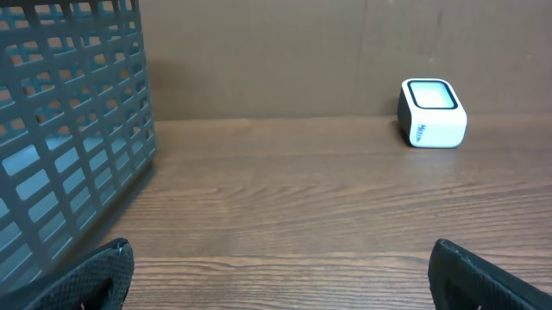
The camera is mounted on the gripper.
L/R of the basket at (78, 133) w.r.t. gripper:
left
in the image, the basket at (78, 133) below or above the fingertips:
above
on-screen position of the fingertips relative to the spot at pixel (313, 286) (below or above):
above
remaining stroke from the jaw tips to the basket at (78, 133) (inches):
6.6
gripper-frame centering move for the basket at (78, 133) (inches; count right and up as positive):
(-7.2, -0.9)
